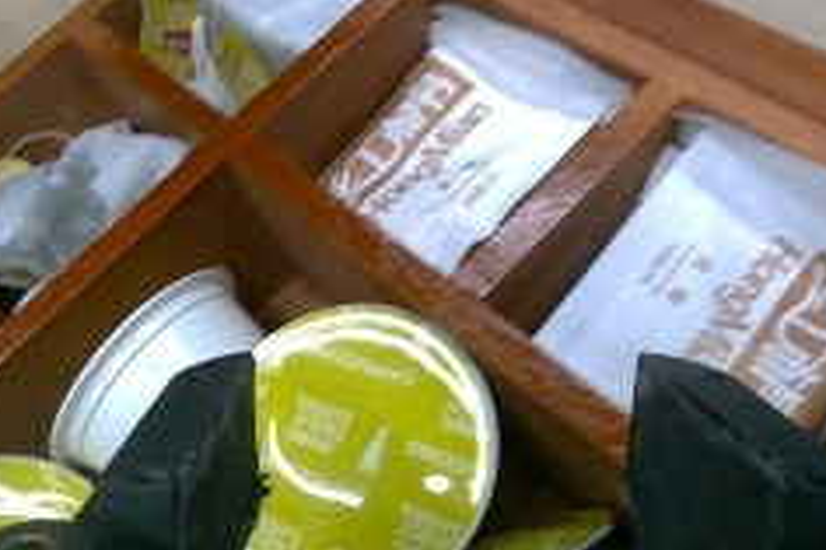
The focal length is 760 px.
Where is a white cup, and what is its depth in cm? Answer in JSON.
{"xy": [190, 327], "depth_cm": 14.6}
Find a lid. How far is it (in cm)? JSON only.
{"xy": [376, 418], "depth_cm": 13.0}
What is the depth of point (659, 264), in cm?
13.5
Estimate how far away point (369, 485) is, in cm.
12.6
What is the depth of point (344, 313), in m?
0.139
